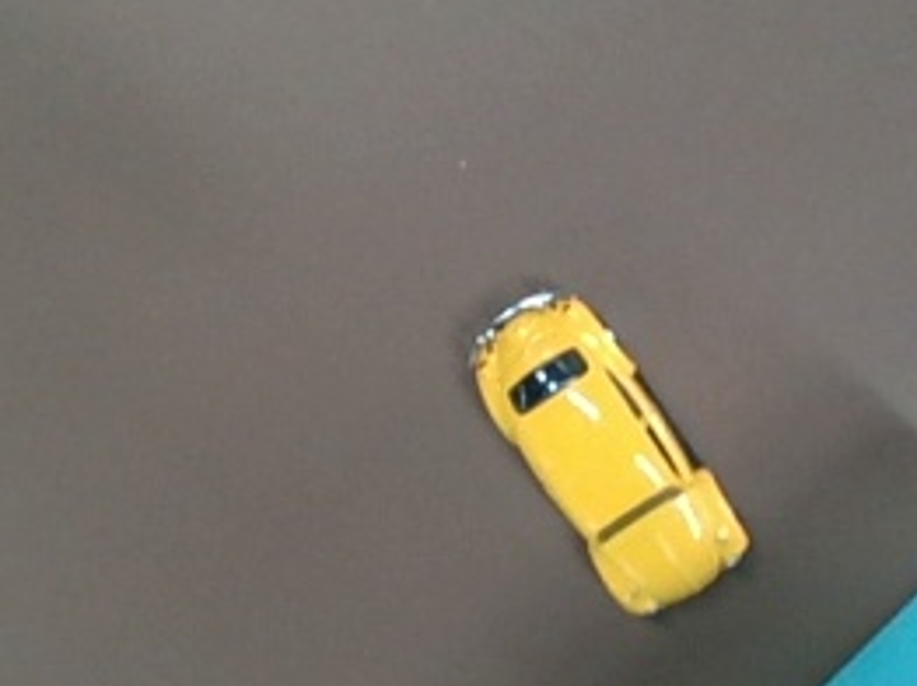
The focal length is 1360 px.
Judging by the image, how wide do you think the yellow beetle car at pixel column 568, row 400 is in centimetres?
4.4 centimetres
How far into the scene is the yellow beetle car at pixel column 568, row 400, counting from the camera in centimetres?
41.7 centimetres
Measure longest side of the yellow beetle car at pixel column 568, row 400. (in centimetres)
11.0 centimetres
